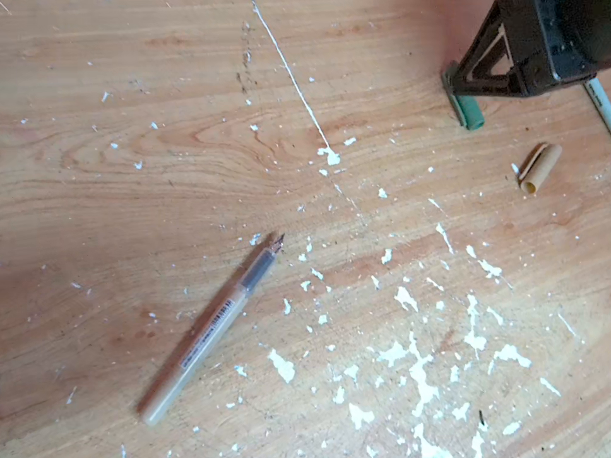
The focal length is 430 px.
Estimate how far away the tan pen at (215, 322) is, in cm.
23.4
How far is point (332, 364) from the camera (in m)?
0.263
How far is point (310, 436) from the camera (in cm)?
24.7
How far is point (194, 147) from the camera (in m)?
0.274
